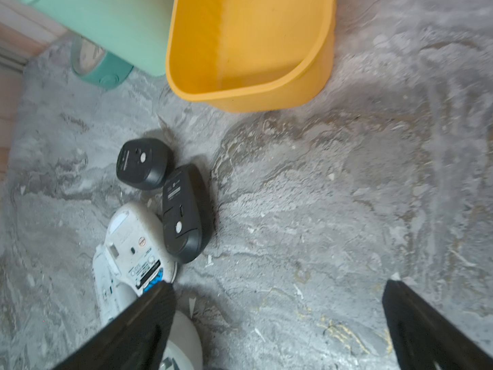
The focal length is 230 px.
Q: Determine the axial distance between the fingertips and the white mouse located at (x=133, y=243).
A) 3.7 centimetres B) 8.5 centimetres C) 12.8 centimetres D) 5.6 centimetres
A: C
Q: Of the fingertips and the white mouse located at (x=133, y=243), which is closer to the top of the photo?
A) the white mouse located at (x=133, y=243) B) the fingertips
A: A
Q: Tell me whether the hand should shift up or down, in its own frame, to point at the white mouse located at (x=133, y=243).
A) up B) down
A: B
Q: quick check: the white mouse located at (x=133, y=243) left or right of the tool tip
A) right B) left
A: B
